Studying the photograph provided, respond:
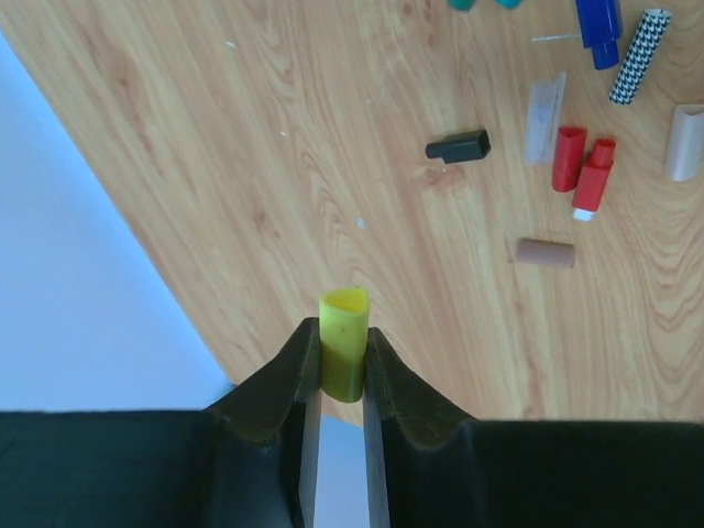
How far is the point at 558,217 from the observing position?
25.9 cm

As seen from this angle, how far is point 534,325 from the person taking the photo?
316 millimetres

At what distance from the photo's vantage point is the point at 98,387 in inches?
22.66

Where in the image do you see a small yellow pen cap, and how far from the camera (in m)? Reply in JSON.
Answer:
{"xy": [344, 342], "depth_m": 0.126}

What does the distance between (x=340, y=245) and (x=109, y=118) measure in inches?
10.10

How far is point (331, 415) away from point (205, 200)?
30.5cm

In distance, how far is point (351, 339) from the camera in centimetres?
12.6

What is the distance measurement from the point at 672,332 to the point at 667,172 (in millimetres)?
104

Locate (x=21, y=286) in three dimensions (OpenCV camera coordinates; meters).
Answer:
(-0.358, 0.025, 0.503)

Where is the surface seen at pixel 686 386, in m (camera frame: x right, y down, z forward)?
(0.199, 0.073, 0.282)

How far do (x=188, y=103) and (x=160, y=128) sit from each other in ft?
0.181

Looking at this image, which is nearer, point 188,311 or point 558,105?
point 558,105

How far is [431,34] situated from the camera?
23.5cm

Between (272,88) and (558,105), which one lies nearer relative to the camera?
(558,105)

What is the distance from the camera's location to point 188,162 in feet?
1.350

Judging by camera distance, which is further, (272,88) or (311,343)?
(272,88)

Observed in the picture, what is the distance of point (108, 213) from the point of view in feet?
1.850

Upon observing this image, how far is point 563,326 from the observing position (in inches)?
11.96
